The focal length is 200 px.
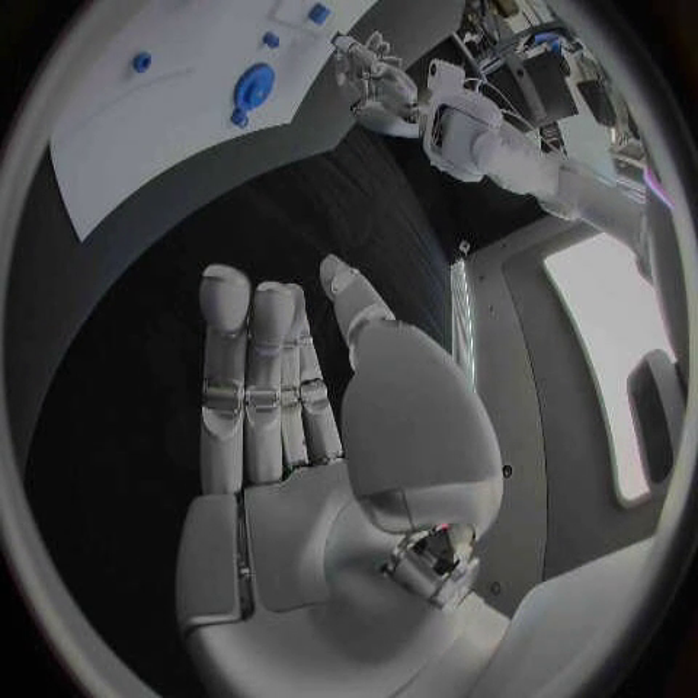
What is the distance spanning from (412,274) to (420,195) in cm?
154.5

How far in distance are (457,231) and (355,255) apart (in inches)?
92.93

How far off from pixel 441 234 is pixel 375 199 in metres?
1.810

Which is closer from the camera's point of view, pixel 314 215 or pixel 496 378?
pixel 314 215

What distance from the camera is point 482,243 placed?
2350mm

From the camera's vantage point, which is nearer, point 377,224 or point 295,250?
point 295,250

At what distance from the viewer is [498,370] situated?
140.5cm

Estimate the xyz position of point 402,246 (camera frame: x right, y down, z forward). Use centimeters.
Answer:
(51.3, -70.4, 156.6)

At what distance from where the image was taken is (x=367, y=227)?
48.46 inches

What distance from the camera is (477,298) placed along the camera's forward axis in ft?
6.610

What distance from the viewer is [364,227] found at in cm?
120.5

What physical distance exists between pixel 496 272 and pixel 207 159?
9.168 ft

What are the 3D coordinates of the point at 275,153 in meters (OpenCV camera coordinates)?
(-0.161, -0.374, 0.364)

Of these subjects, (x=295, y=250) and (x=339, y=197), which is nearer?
(x=295, y=250)

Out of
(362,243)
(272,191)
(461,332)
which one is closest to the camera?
(272,191)

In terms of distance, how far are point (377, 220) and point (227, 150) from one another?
1.314 m

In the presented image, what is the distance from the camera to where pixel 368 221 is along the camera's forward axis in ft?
4.123

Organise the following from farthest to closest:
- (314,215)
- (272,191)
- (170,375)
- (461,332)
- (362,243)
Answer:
(461,332) → (362,243) → (314,215) → (272,191) → (170,375)

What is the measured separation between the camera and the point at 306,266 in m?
0.816

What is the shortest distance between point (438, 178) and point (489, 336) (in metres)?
1.824

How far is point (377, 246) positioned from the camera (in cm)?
128.2

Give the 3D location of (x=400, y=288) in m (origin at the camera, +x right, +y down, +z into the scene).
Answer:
(0.436, -0.359, 1.413)

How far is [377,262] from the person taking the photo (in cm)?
124.6
